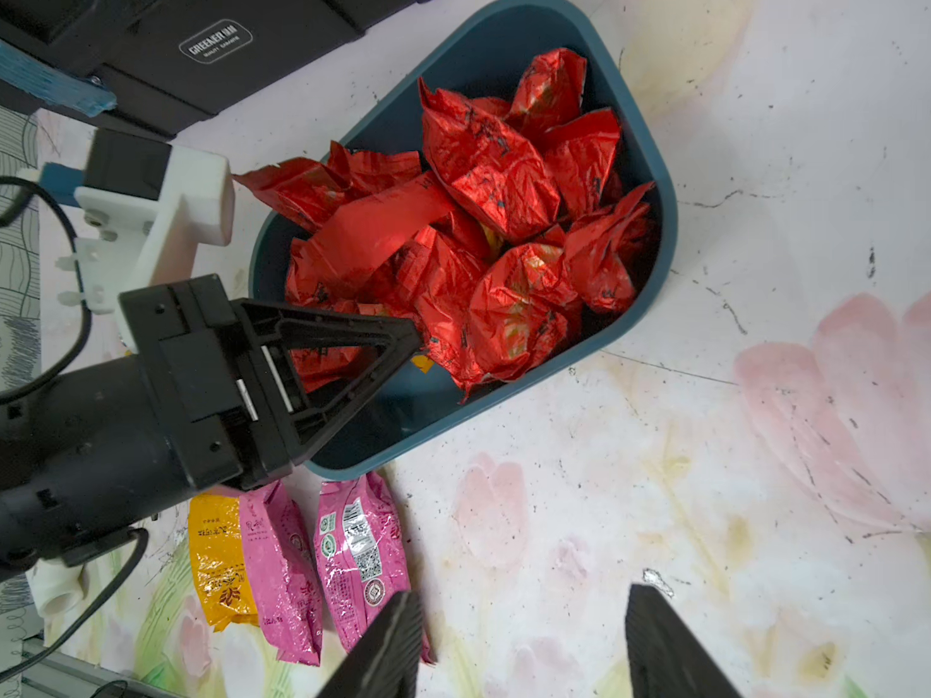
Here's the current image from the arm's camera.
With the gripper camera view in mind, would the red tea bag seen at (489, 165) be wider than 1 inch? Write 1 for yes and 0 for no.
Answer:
1
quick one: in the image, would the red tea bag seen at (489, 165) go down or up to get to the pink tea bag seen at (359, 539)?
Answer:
Down
